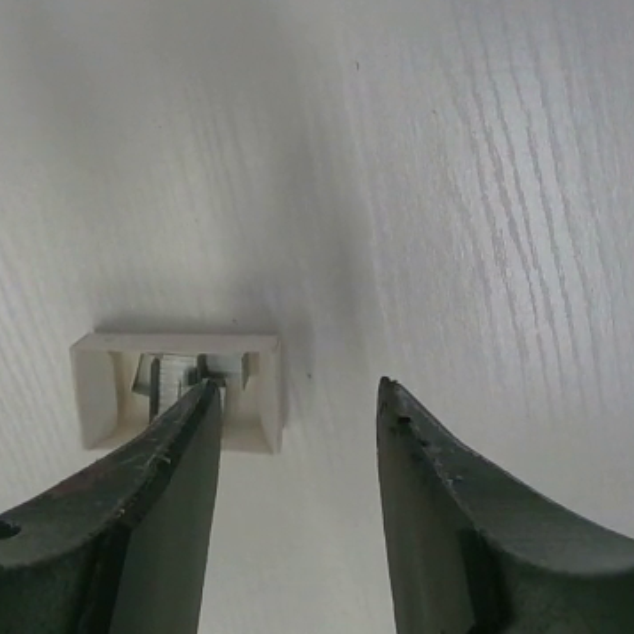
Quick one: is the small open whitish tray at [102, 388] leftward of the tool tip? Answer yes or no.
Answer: Yes
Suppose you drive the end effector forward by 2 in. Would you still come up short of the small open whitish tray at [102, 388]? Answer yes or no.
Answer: No
